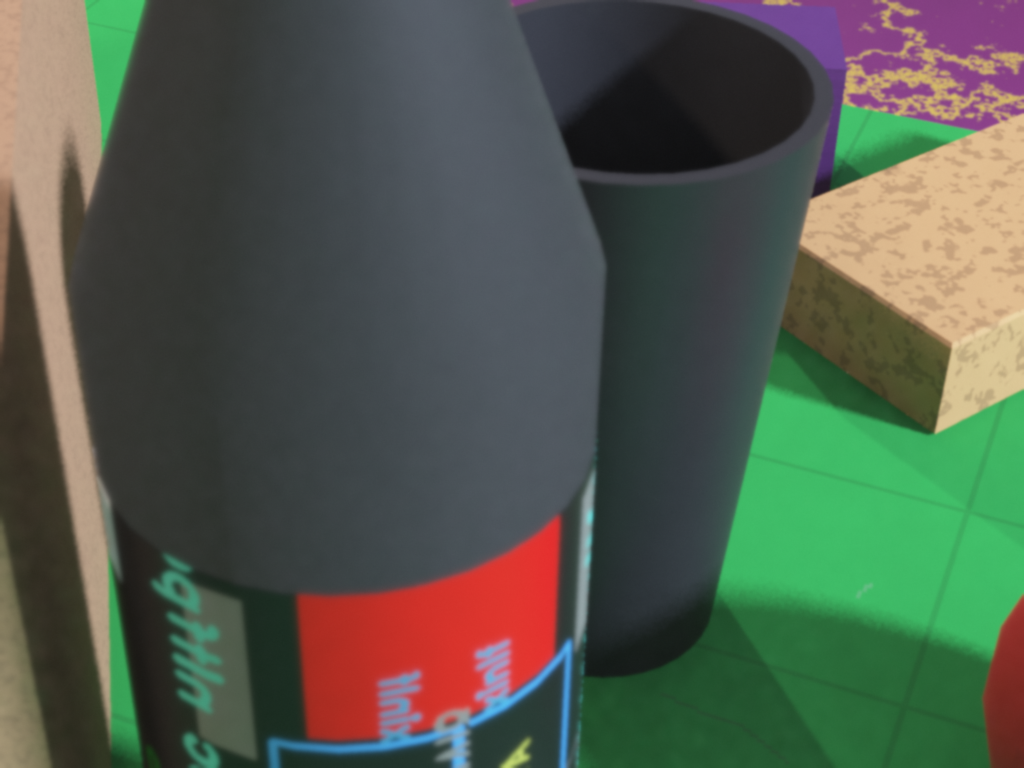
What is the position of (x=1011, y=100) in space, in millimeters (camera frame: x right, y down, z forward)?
(555, -315, 2027)

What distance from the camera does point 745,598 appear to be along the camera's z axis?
362mm

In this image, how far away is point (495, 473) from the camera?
0.193 metres

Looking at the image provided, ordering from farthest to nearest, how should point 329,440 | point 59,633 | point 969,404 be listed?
point 969,404 → point 59,633 → point 329,440

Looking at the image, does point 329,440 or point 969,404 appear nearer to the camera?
point 329,440

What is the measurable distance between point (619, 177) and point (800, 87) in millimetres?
48

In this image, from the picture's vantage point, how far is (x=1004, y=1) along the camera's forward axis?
2230 mm

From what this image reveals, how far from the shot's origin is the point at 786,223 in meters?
0.287

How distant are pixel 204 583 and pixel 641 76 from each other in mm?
157

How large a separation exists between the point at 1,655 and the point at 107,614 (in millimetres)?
135

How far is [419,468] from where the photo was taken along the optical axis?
0.614ft

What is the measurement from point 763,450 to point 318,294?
0.235m

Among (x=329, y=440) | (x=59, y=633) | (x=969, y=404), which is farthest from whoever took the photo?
(x=969, y=404)

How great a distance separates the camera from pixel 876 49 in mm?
2121

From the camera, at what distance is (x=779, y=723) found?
0.336 m

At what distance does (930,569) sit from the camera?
37.0cm

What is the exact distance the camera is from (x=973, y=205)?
0.435 m

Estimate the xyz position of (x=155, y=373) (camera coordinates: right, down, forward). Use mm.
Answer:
(-36, -1, 185)

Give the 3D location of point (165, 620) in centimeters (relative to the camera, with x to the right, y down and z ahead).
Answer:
(-4.0, 2.7, 20.8)

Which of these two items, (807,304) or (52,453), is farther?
(807,304)

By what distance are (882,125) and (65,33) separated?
0.770 feet

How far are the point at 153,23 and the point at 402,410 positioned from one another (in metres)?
0.045

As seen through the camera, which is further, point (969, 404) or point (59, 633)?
point (969, 404)
